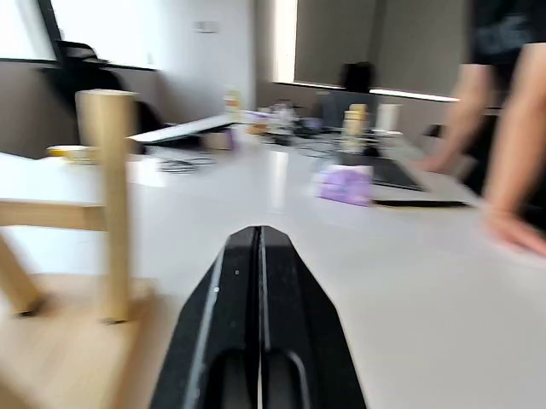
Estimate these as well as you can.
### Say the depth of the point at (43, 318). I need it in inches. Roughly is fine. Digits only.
10

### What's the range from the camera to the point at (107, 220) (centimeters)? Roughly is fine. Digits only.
22

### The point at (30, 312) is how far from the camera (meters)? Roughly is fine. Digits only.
0.27

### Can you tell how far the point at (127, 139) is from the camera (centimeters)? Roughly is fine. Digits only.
21

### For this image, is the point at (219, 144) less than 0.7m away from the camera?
no

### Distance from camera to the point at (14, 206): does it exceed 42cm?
no

